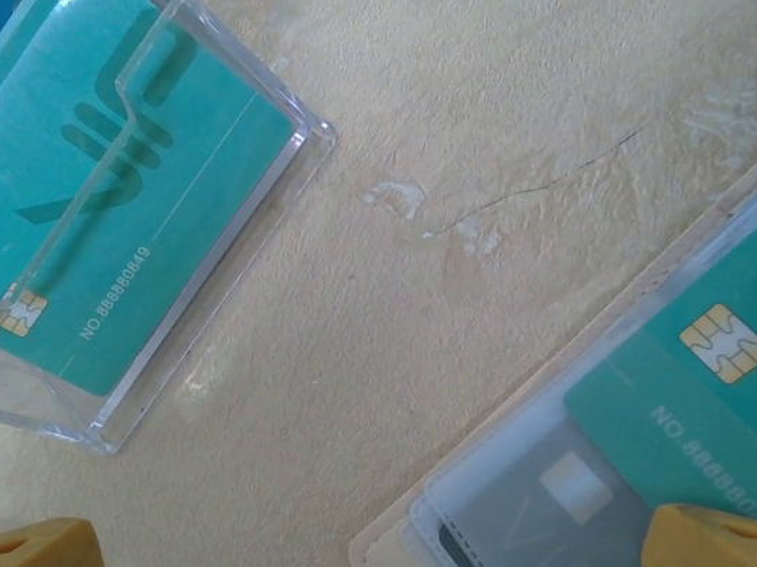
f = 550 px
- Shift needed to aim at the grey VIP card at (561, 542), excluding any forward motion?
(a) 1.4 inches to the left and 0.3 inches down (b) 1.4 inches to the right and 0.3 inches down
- b
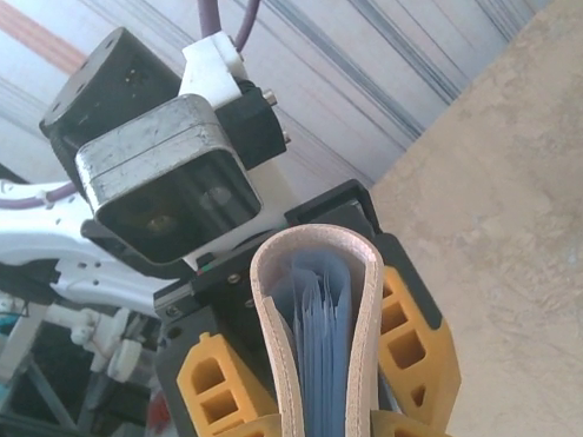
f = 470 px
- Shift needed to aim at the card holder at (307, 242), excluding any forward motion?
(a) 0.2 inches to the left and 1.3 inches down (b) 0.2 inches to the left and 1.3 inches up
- b
